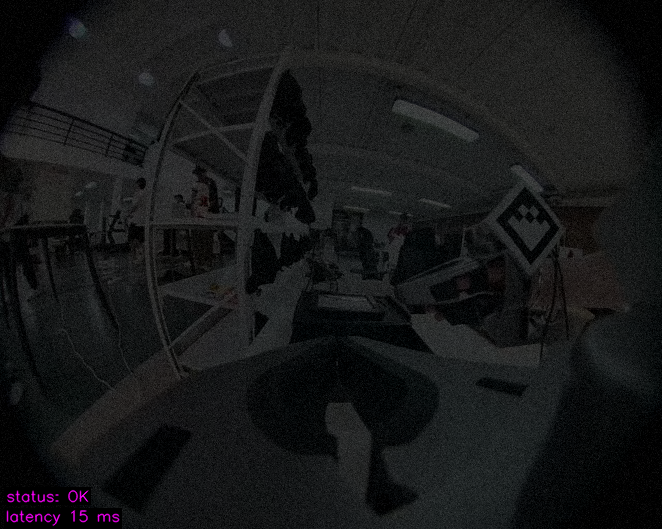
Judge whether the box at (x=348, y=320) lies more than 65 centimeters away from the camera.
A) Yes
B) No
B
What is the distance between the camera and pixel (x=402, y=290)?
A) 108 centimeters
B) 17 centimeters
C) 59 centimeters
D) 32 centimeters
B
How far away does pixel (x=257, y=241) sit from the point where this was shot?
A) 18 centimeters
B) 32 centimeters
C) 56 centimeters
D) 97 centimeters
C
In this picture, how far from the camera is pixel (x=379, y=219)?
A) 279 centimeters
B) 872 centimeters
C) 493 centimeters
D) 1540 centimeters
C
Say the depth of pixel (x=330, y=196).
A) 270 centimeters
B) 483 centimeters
B
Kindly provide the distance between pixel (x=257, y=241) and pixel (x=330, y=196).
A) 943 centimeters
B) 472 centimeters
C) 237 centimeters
B
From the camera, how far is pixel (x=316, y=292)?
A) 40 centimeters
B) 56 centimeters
A
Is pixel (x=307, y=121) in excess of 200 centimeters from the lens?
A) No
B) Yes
A
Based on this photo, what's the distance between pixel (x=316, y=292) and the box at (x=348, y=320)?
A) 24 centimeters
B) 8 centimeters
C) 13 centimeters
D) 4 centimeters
C
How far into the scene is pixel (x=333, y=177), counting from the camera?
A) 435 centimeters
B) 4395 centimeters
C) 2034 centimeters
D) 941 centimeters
A
